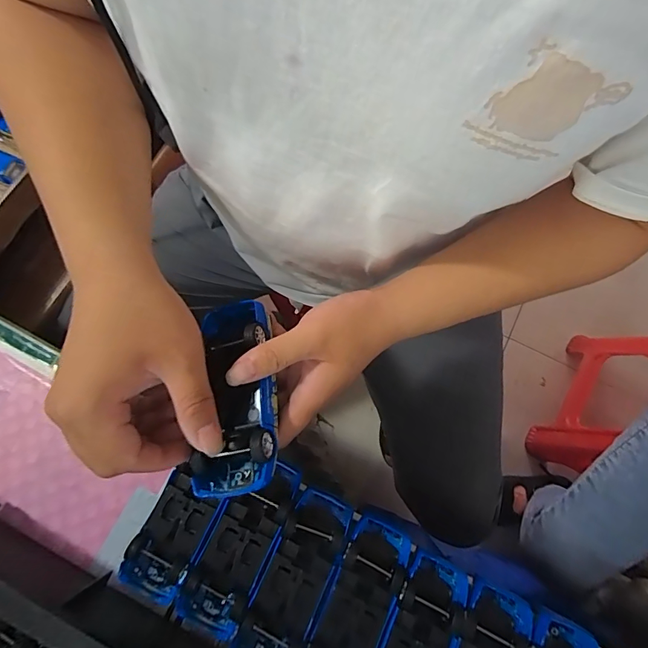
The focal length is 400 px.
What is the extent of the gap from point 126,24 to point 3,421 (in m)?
0.384

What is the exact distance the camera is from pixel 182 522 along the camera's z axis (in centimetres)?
36.6

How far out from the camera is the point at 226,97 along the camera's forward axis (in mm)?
236

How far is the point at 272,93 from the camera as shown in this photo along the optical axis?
218 mm

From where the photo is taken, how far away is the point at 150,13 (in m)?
0.197

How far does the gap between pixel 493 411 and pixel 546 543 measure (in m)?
0.268

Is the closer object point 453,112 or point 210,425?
point 453,112

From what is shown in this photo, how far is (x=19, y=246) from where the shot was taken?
0.710 m

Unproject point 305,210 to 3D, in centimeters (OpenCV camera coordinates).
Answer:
(-1.3, -9.0, 30.5)

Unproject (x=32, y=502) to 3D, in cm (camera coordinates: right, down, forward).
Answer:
(-25.7, 15.5, 40.9)

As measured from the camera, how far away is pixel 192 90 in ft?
0.790

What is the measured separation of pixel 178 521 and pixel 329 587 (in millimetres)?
134

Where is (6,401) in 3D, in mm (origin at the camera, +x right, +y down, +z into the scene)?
(-303, 69, 433)

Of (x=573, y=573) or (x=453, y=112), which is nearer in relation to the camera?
(x=453, y=112)

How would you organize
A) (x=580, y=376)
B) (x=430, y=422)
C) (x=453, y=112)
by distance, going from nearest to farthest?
(x=453, y=112) < (x=430, y=422) < (x=580, y=376)

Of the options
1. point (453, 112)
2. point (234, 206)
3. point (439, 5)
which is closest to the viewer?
point (439, 5)

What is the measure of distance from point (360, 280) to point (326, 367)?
0.121 meters

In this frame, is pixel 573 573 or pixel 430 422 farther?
pixel 573 573

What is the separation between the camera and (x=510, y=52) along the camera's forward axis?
5.87 inches

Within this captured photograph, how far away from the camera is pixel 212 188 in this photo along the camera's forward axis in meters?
0.347

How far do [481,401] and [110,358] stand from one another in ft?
1.407

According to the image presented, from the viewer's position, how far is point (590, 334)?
116.8cm

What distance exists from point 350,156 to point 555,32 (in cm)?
12.3
